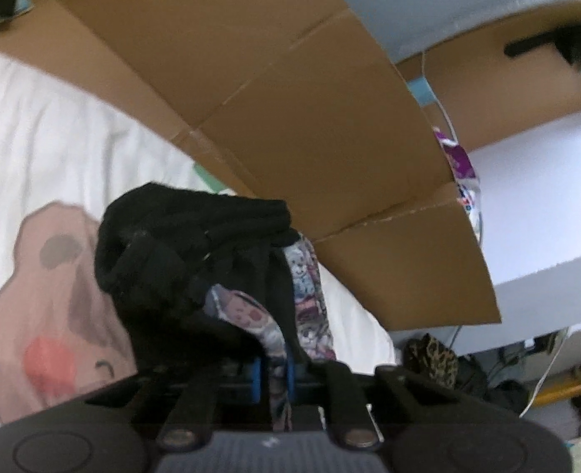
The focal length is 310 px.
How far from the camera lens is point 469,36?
39.9 cm

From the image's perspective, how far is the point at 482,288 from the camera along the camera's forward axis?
339 mm

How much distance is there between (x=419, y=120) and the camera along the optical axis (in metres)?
0.27

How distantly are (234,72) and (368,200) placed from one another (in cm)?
20.3

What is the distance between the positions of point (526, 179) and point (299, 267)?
0.48 metres

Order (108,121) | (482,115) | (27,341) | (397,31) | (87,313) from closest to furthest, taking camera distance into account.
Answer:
(27,341) < (87,313) < (108,121) < (397,31) < (482,115)

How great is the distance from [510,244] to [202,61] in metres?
0.50

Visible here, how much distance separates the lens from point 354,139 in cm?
30.3

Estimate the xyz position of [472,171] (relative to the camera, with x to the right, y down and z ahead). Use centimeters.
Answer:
(24.1, -9.0, 34.7)

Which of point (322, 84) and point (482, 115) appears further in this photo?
point (482, 115)

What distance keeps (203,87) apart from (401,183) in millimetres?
241

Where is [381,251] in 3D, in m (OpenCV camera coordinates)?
(0.115, 0.017, 0.373)

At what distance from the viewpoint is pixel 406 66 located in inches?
18.74

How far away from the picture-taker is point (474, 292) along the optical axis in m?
0.35

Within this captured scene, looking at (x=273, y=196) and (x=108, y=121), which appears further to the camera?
(x=273, y=196)

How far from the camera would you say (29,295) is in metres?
0.14

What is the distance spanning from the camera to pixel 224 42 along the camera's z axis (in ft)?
0.86

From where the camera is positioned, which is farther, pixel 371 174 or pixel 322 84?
pixel 371 174

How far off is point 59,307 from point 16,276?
0.04m

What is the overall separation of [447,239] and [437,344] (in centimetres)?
26.4

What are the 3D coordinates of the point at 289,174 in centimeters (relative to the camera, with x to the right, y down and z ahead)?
(-0.1, -7.1, 34.7)

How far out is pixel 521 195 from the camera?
433 millimetres

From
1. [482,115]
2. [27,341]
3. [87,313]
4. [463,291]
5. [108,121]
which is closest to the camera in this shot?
[27,341]
